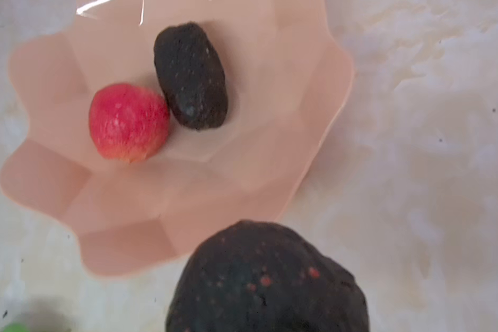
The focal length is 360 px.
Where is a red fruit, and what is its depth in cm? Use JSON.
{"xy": [128, 115], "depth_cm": 24.2}
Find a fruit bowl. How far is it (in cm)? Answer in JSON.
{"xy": [142, 211], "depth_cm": 25.4}
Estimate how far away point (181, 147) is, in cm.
28.9
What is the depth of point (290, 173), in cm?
21.8
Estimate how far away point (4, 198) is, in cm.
31.4
